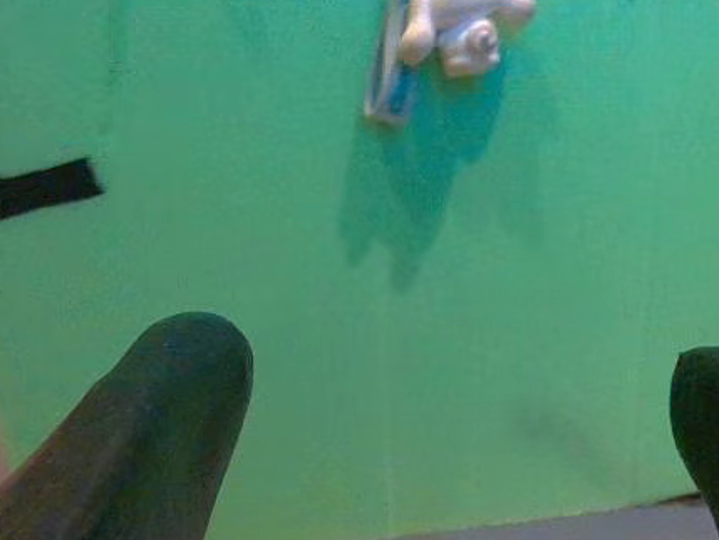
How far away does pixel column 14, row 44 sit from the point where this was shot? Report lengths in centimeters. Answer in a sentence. The range from the camera to pixel column 14, row 44 is 25.8 cm.
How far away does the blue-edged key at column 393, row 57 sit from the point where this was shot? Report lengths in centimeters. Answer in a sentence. The range from the camera to the blue-edged key at column 393, row 57 is 26.3 cm.
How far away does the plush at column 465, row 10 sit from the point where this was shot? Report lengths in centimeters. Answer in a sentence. The range from the camera to the plush at column 465, row 10 is 25.0 cm.
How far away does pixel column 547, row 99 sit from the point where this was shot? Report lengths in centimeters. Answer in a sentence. The range from the camera to pixel column 547, row 99 is 28.2 cm.
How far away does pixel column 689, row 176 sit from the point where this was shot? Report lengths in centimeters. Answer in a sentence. The range from the camera to pixel column 689, row 176 is 29.7 cm.
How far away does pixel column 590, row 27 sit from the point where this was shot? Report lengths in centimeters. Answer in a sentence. The range from the camera to pixel column 590, row 27 is 27.5 cm.
